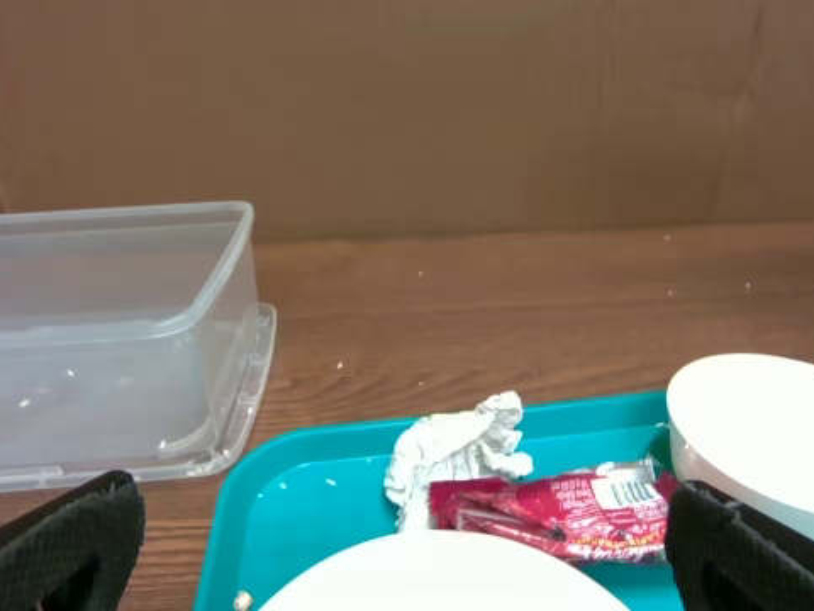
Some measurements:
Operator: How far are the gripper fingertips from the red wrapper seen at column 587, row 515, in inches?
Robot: 8.3 in.
